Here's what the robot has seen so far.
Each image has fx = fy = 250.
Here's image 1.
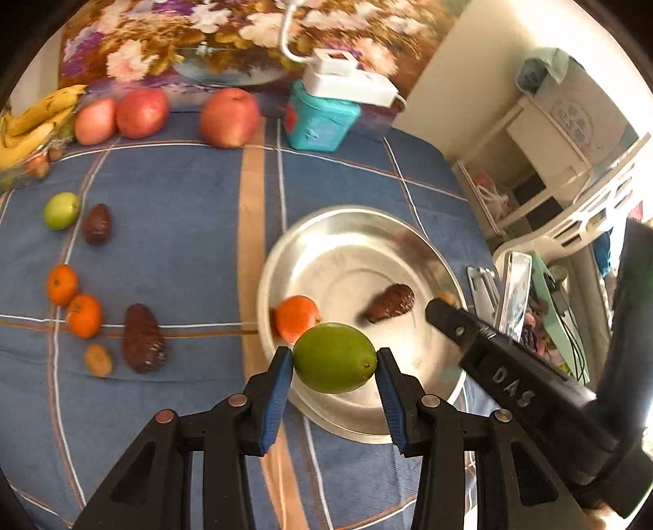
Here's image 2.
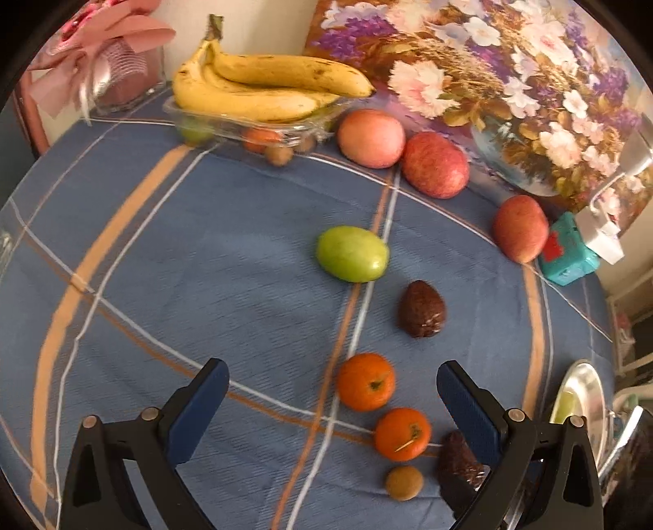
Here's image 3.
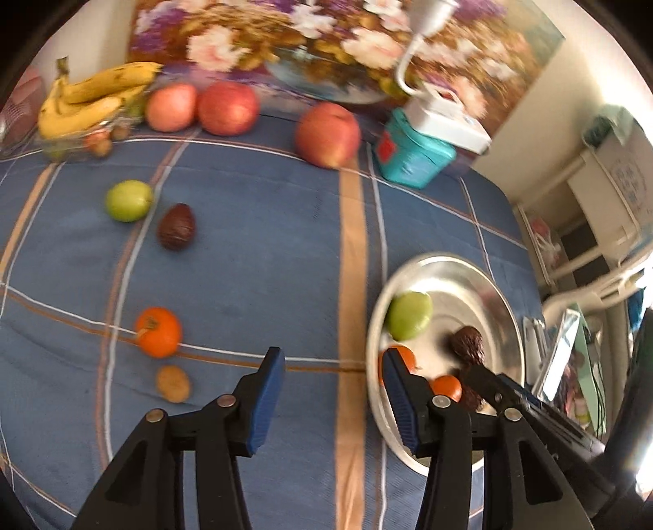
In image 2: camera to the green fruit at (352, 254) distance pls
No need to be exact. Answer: Looks like 6 inches.
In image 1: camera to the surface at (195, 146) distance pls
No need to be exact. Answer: About 9 inches.
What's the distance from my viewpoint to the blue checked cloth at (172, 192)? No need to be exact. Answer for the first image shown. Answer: It's roughly 8 inches from the lens.
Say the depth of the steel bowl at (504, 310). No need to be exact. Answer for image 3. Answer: Roughly 10 inches from the viewpoint.
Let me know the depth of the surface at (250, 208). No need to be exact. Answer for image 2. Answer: It's roughly 7 inches from the lens.
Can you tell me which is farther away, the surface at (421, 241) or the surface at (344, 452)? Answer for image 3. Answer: The surface at (421, 241), I'd say.
